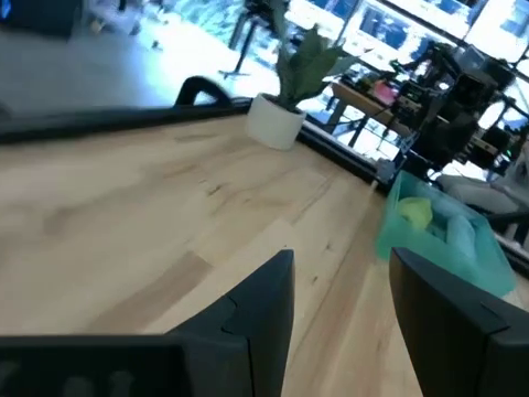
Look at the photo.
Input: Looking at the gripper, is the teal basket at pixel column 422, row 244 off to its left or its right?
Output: Right
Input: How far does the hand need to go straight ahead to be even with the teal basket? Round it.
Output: 32 centimetres
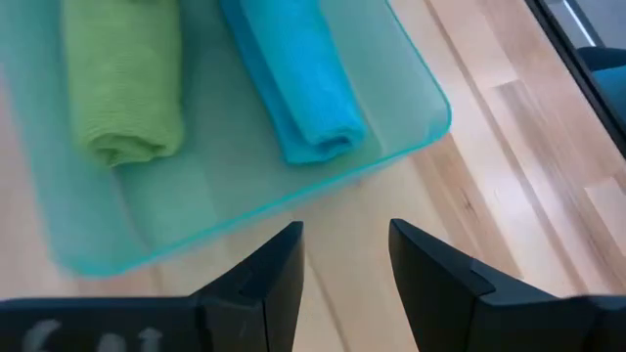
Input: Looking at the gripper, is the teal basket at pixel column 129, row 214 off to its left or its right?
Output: Left
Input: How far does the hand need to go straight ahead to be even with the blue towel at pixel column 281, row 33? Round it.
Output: 10 centimetres
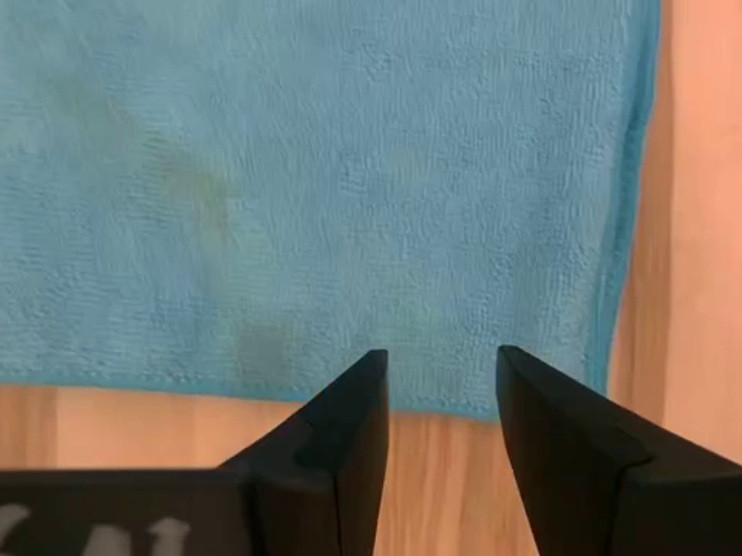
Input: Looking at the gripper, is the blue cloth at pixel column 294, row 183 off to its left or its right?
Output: Left
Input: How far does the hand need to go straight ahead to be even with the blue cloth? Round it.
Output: 7 centimetres
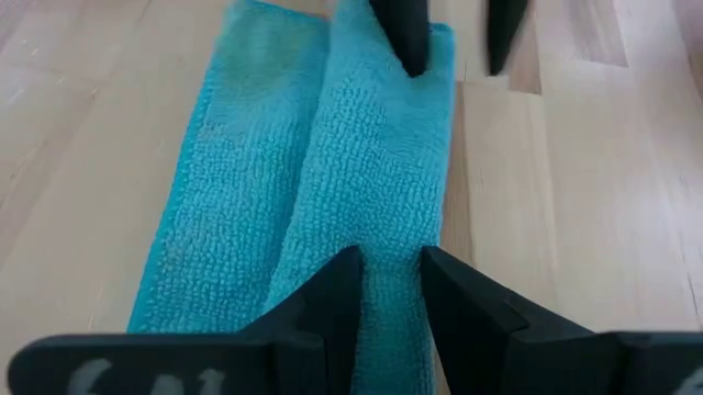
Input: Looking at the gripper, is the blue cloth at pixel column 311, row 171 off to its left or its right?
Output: Left
